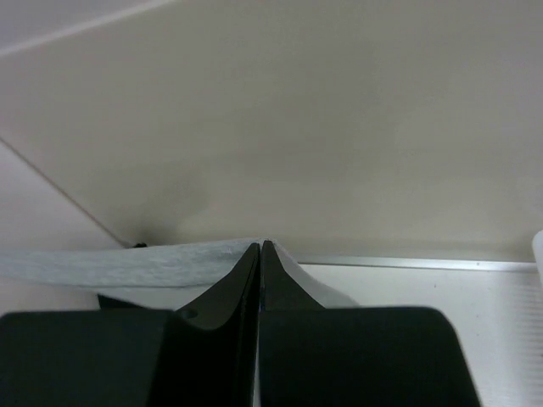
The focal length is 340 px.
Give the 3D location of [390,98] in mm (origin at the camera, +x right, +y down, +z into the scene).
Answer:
(142, -130, 400)

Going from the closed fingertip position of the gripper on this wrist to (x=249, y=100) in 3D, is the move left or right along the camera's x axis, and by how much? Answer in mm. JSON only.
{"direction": "left", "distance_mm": 26}

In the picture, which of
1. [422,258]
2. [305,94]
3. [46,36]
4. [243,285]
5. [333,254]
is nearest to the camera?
[243,285]

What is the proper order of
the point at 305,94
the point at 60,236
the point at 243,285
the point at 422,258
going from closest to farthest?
1. the point at 243,285
2. the point at 305,94
3. the point at 422,258
4. the point at 60,236

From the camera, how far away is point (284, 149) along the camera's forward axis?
51.0 cm

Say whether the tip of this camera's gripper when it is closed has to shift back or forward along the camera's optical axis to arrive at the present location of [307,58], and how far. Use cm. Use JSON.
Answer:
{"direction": "forward", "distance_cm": 23.4}

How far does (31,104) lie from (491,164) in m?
0.727

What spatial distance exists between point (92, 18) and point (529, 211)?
26.63 inches

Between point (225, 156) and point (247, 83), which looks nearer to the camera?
point (247, 83)

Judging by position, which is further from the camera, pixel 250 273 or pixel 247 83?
pixel 247 83

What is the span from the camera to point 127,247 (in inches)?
39.37

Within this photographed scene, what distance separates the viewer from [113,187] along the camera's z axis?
72.4cm

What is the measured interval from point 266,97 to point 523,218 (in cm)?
43.9

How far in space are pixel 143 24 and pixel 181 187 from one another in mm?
318

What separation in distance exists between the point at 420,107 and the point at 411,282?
378 mm

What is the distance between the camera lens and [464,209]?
0.528m

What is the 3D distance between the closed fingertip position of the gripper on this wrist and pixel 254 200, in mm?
491

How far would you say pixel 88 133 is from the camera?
1.935ft

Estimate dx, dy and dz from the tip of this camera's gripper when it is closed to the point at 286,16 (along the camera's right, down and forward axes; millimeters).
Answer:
(19, -222, 204)

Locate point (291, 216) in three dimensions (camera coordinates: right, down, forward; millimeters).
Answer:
(36, 20, 655)

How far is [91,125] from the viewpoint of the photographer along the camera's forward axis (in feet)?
1.867

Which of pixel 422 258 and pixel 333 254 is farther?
pixel 333 254

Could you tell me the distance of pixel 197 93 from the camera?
0.462 metres

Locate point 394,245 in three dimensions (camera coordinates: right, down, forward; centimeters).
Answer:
(23.8, 7.7, 65.5)

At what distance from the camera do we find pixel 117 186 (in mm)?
716

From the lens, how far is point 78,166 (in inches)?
27.18

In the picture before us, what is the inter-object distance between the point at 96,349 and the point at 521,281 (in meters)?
0.732
